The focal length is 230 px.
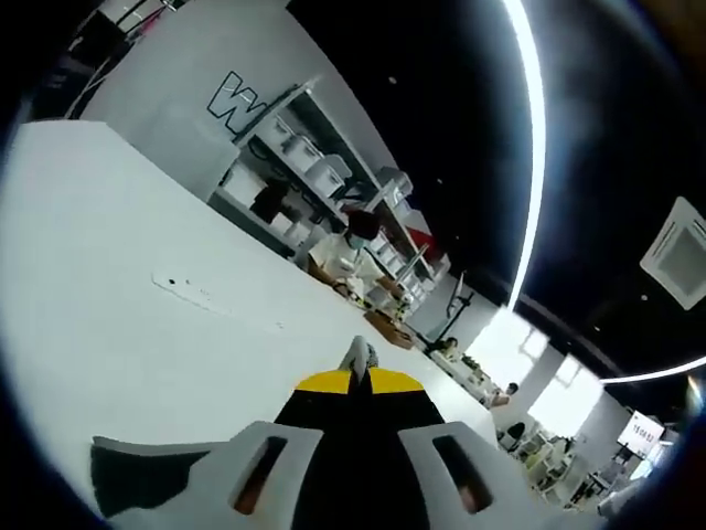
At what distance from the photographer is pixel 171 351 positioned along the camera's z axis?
133 mm

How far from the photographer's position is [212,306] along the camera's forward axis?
0.749 feet

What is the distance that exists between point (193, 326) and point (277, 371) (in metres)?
0.10

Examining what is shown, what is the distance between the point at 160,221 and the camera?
0.27 m

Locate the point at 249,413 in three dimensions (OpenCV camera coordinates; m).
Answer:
(-0.085, 0.118, 0.142)

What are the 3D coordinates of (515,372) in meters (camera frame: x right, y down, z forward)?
(2.654, 1.813, 2.927)

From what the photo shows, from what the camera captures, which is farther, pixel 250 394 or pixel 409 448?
pixel 250 394

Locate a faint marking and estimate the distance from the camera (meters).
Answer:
[182, 287], 0.209 meters

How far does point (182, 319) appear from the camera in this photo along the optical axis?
0.17 metres

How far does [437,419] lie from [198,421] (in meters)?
0.15

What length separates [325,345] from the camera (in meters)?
0.35

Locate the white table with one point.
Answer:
(121, 320)

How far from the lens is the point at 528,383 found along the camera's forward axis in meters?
2.76

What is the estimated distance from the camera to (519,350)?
304.4 cm

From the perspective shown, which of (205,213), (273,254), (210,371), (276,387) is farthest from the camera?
(273,254)

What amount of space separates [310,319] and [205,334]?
22.9cm

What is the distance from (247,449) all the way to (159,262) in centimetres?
26.7

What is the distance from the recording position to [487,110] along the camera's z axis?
1.63m

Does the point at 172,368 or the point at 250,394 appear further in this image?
the point at 250,394
